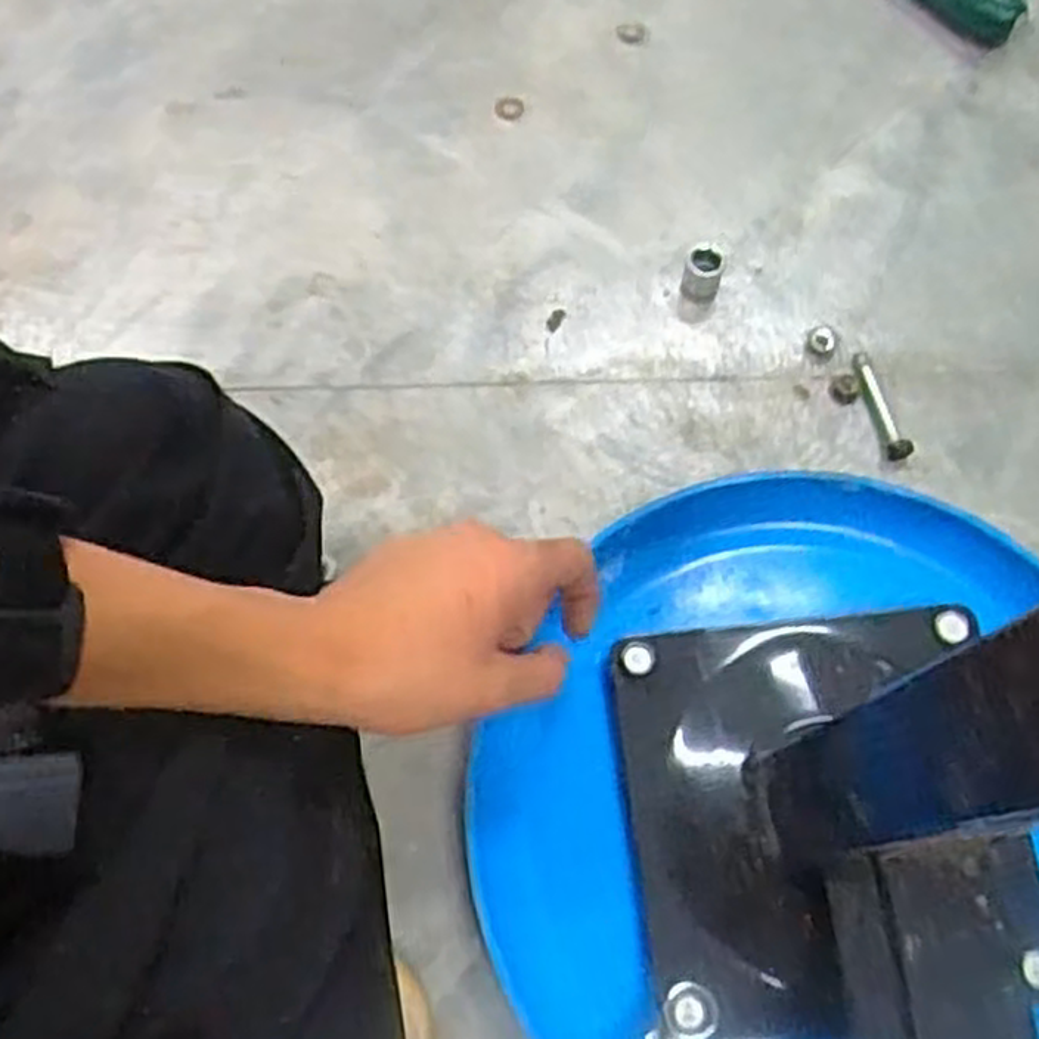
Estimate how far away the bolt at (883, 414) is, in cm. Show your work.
Endpoints: (853, 356), (905, 460)
Real size ≈ 5.8 cm
Size in pixels = √((905 - 853)² + (460 - 356)²) = 116 px
Focal length ≈ 1090 px
Depth = focal length · real size / size in pixels = 1090 · 5.8 / 116 = 54.5 cm
